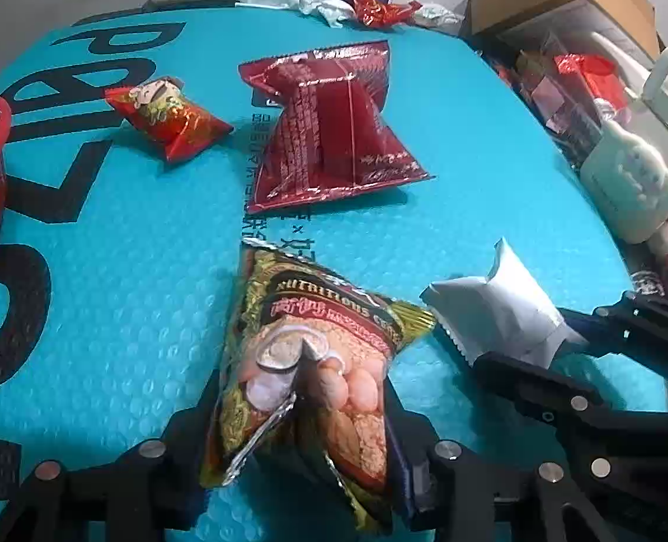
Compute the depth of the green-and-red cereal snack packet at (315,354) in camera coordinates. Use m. 0.080 m
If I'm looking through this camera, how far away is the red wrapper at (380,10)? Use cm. 35.7 cm
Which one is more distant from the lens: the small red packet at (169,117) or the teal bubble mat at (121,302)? the small red packet
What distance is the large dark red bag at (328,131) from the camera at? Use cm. 16.4 cm
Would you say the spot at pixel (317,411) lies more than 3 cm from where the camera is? yes
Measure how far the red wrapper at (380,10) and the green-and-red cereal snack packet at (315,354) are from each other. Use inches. 17.4 in
